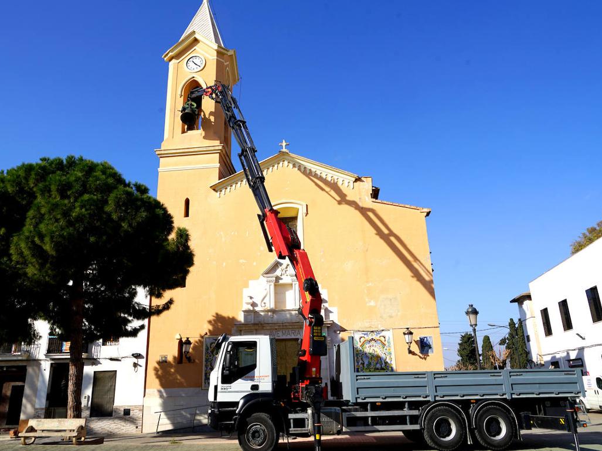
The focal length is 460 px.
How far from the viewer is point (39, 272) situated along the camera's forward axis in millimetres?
12607

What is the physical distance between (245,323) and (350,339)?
8734 millimetres

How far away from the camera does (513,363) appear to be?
38717 millimetres

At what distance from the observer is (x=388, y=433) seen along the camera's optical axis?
15.1 metres

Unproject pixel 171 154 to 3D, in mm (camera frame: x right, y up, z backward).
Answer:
(-6284, 3424, -22255)

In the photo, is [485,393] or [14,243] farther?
[14,243]

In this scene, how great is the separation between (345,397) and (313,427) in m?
1.20

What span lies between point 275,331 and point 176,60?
15343 mm

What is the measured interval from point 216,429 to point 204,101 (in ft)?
56.2

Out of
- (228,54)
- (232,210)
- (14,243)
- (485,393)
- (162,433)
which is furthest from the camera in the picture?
(228,54)

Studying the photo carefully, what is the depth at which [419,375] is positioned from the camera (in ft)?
34.6

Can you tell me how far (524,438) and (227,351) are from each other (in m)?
8.24

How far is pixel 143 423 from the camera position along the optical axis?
17836mm

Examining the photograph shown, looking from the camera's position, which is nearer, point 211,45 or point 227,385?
point 227,385

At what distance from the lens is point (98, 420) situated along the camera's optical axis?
18493 millimetres

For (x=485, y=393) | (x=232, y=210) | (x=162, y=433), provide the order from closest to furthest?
(x=485, y=393) < (x=162, y=433) < (x=232, y=210)

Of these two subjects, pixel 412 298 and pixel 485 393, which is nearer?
pixel 485 393

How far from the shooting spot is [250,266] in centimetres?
2003

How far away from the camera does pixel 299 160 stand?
21.7 m

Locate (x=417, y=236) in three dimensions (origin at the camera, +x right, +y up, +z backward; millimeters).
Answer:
(5031, -470, -20165)

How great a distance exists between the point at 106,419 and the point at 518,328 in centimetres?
2958

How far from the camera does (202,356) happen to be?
61.5 ft

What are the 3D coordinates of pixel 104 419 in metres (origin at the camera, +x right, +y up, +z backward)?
(-7.98, -7.85, -18.54)
